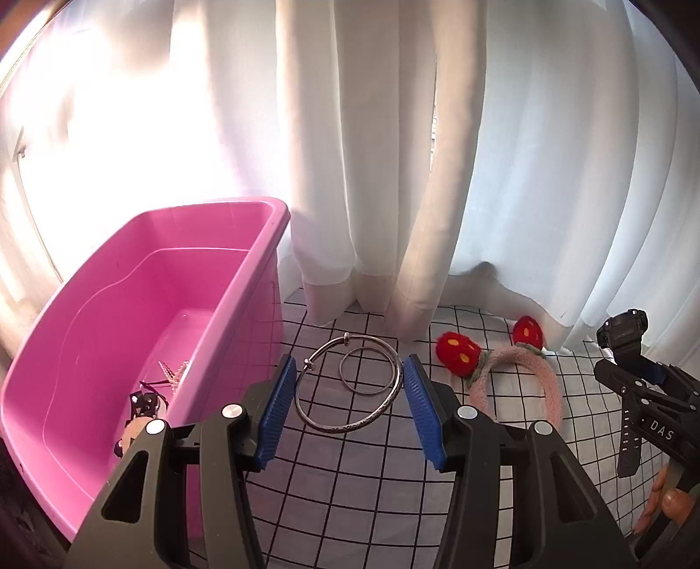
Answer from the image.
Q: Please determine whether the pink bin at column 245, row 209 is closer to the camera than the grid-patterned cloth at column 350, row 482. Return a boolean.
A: False
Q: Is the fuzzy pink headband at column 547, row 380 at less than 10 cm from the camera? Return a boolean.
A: False
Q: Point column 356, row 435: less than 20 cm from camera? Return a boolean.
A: False
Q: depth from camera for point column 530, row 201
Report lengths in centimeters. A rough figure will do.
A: Approx. 26 cm
